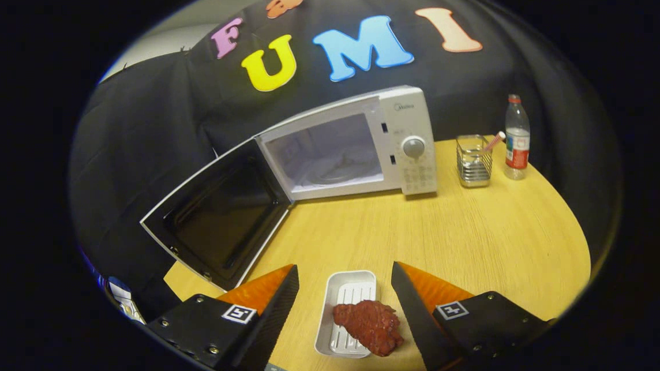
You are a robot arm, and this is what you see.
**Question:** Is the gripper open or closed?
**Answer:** The gripper is open, with a clear gap between its two fingers.

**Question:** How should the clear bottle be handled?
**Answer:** It should be grasped gently around its body and kept upright to avoid tipping or crushing it.

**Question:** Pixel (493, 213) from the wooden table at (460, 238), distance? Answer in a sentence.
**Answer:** From pixel (493, 213) to the wooden table at (460, 238) it is 3.7 inches.

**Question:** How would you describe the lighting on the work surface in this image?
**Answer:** Bright and fairly even

